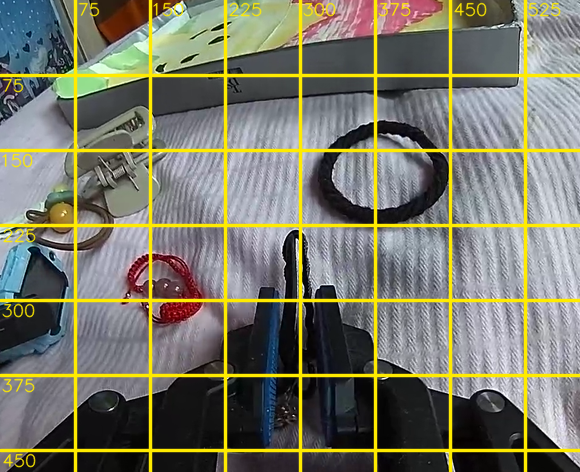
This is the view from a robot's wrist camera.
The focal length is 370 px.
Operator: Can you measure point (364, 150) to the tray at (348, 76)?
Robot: Somewhere around 4.8 cm.
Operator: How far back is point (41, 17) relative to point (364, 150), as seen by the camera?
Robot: by 67.1 cm
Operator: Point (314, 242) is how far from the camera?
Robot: 14.0 cm.
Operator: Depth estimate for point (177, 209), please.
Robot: It's about 17.7 cm away.
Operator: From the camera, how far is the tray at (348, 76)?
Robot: I'd estimate 17.7 cm.
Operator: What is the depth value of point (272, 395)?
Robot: Looks like 7.5 cm.
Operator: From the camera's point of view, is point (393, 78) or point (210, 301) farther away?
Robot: Point (393, 78) is deeper.
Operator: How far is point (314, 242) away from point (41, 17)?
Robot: Close to 125.1 cm.
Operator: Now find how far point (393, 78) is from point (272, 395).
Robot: approx 15.9 cm
